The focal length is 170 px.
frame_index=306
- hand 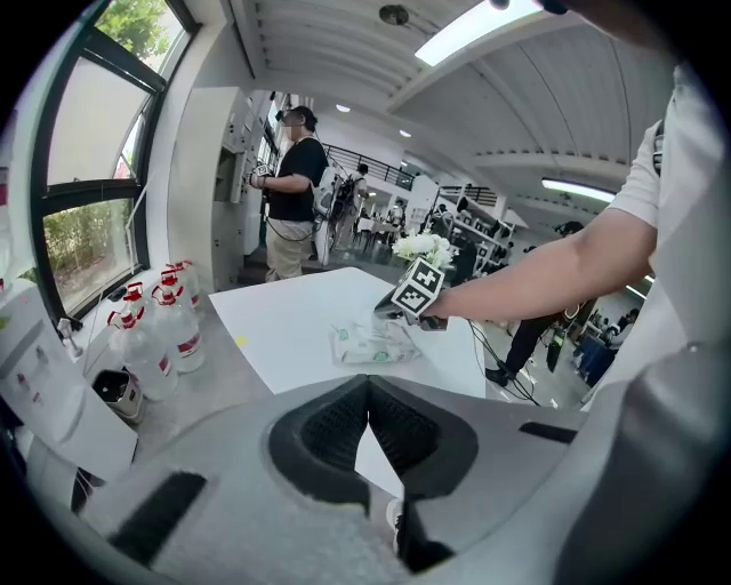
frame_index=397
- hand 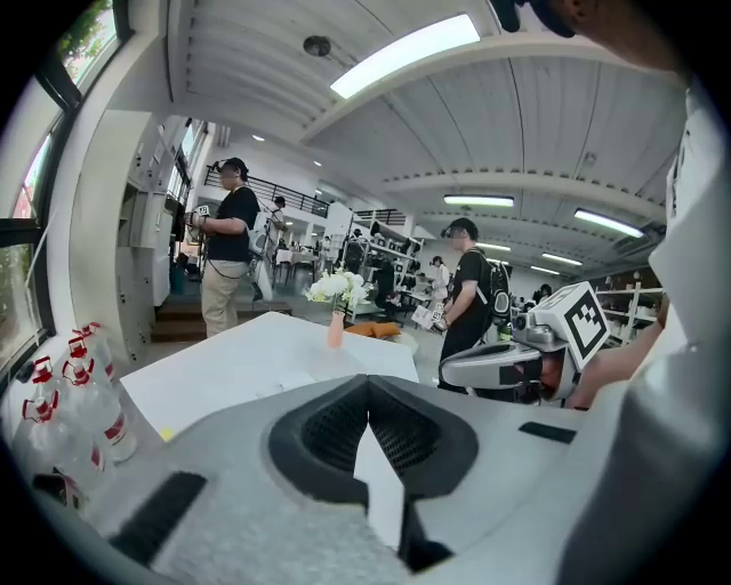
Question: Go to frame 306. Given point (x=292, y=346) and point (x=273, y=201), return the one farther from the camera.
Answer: Point (x=273, y=201)

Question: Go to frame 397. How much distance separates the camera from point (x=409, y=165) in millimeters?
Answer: 2586 mm

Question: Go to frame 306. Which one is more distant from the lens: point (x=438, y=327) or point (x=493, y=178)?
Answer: Point (x=493, y=178)

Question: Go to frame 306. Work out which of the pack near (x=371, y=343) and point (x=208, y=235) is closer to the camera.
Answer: The pack near (x=371, y=343)

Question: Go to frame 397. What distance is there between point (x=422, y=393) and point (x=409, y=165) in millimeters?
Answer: 3458 mm

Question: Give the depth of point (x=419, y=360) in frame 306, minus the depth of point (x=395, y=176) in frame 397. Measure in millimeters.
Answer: -2700 mm

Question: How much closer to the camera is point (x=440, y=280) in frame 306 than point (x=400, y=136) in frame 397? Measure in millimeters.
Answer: 1585 mm

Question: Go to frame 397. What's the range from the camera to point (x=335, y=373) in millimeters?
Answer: 497 mm

